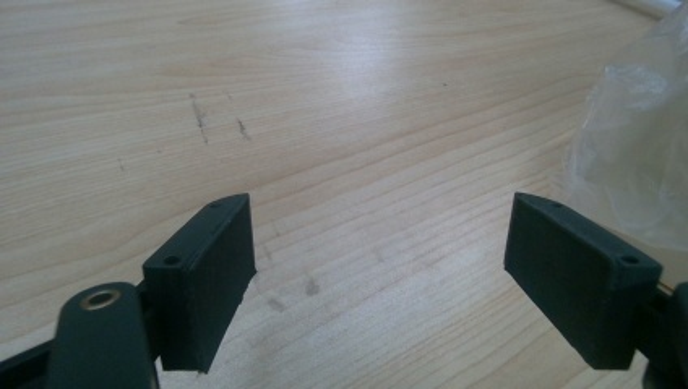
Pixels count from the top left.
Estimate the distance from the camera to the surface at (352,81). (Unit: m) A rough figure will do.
0.24
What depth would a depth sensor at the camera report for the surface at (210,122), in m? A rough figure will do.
0.20
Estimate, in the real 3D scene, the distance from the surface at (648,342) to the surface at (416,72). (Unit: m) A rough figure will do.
0.22
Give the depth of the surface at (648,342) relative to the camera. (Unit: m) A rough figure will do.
0.07
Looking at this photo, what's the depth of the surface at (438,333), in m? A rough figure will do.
0.15
